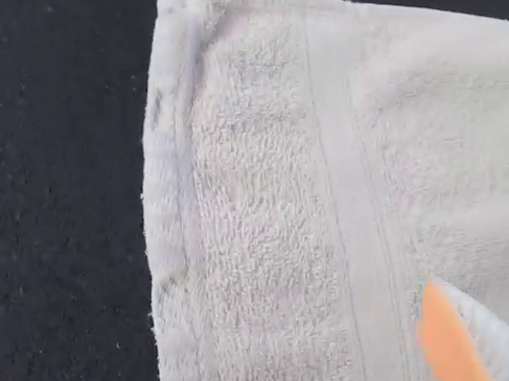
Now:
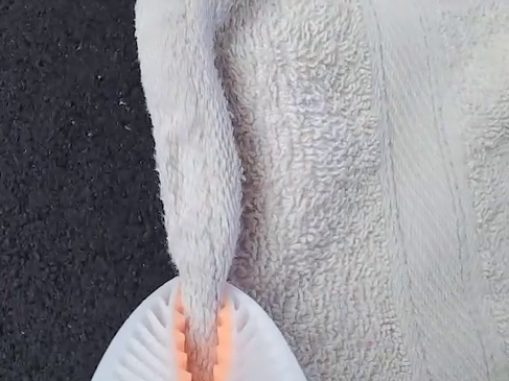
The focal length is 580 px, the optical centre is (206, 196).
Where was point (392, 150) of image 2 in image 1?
[290, 111]
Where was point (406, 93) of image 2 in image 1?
[304, 80]
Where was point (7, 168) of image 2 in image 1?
[64, 108]
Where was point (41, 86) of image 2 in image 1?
[87, 67]
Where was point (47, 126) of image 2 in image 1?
[89, 88]
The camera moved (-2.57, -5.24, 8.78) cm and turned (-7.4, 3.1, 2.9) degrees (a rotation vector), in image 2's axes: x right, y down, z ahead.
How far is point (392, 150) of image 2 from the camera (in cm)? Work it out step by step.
In image 1: (290, 111)
Lens distortion: too large to triangulate
Estimated depth ≈ 13.1 cm
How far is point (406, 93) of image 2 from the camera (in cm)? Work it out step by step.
In image 1: (304, 80)
Lens distortion: too large to triangulate
Estimated depth ≈ 13.6 cm
